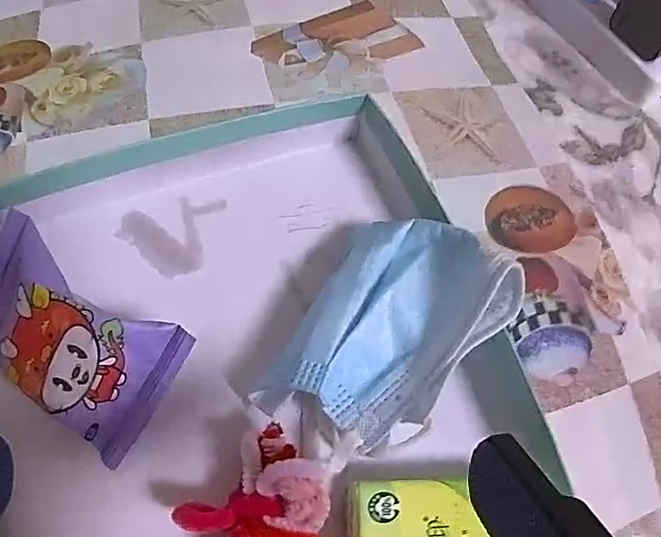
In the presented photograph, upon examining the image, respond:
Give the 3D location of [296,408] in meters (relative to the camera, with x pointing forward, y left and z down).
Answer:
(0.206, 0.012, 0.054)

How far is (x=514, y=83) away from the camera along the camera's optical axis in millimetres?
313

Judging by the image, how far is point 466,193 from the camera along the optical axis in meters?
0.269

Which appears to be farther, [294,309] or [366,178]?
[366,178]

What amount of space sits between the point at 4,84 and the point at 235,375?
0.729ft

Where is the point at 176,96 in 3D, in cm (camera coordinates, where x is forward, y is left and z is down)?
(27.3, 8.0, -9.2)

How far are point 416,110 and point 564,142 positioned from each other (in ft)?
0.299

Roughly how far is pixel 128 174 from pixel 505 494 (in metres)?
0.203

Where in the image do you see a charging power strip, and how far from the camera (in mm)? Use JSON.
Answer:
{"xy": [598, 32], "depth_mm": 323}

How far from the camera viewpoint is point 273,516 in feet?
0.549

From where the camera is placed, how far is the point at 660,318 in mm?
252

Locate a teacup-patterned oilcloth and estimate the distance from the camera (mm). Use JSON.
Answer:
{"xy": [189, 37], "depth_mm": 295}

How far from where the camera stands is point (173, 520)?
16.9 cm

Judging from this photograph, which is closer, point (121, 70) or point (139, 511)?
point (139, 511)

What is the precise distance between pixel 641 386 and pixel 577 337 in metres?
0.044

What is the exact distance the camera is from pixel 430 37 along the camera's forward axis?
32.1cm

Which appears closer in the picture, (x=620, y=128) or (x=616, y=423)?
(x=616, y=423)

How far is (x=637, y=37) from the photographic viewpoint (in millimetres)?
303

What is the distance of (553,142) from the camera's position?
0.967 ft
